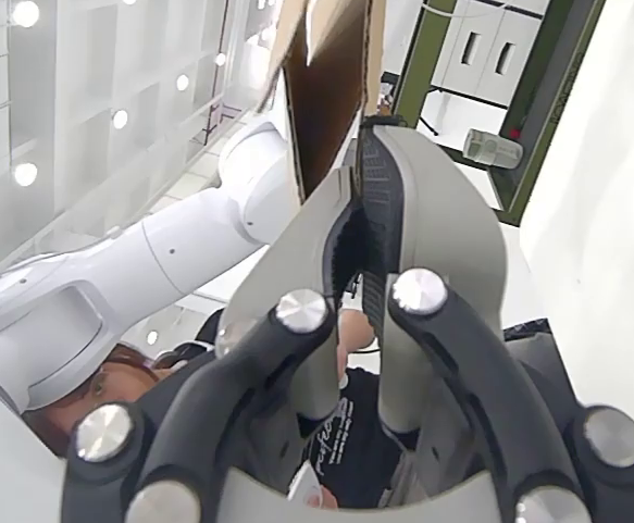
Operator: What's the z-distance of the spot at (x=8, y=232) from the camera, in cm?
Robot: about 498.8 cm
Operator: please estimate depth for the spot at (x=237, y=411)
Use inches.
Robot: about 3.1 in
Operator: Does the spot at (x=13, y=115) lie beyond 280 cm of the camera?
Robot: yes
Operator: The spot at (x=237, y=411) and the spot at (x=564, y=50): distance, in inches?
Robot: about 53.4 in
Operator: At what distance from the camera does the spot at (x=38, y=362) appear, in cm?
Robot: about 51.4 cm
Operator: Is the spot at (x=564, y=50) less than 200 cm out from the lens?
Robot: yes
